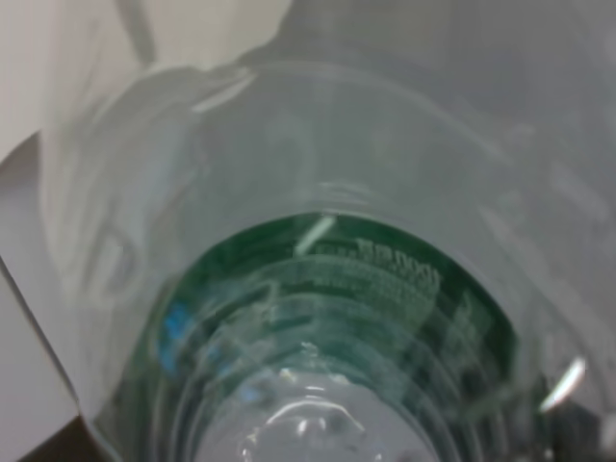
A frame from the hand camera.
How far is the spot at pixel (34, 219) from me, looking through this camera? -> 31.3 cm.
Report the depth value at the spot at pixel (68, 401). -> 30.4 cm.
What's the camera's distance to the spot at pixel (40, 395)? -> 30.5 cm.
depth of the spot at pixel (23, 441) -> 30.4 cm.
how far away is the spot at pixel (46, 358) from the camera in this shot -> 30.8 cm.
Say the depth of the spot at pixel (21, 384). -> 30.7 cm.
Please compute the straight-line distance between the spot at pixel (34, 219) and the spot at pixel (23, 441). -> 11.5 cm.
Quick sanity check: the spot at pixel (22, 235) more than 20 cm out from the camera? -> Yes.
